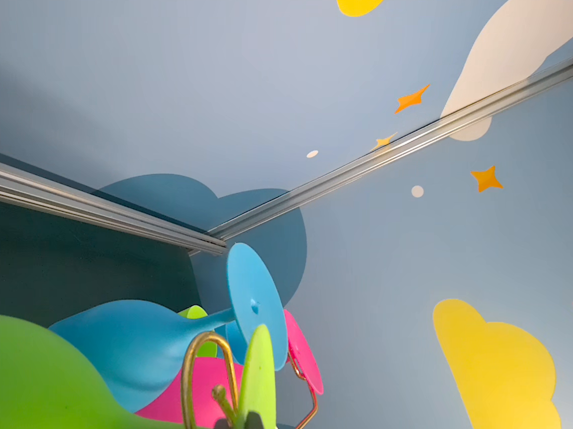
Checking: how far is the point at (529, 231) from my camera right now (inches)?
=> Approx. 30.6in
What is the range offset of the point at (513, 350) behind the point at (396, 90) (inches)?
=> Approx. 5.0in
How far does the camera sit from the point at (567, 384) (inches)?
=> Approx. 28.3in
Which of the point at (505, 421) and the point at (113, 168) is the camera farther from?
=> The point at (505, 421)
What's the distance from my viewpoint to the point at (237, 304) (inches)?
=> Approx. 7.1in
